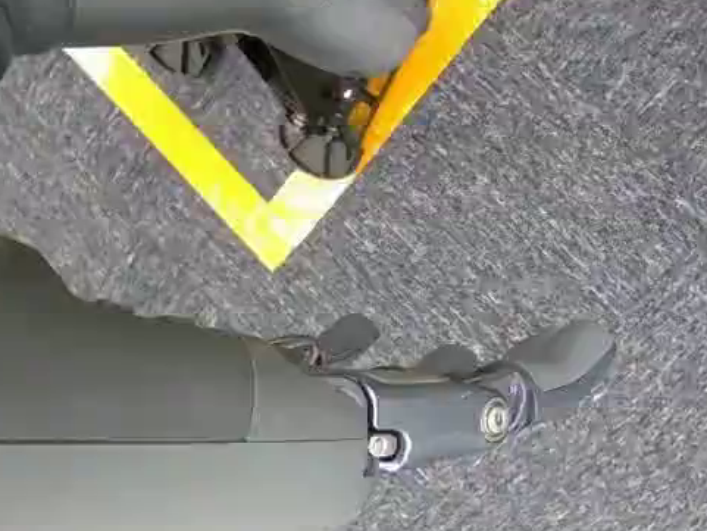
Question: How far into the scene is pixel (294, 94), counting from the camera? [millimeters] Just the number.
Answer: 626

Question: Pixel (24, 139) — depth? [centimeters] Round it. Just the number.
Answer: 95

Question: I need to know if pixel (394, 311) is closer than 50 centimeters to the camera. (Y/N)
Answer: N

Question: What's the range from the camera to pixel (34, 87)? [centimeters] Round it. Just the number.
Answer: 92

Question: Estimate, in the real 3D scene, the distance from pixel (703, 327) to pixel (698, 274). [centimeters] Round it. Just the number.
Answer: 5

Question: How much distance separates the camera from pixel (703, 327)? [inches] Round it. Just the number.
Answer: 23

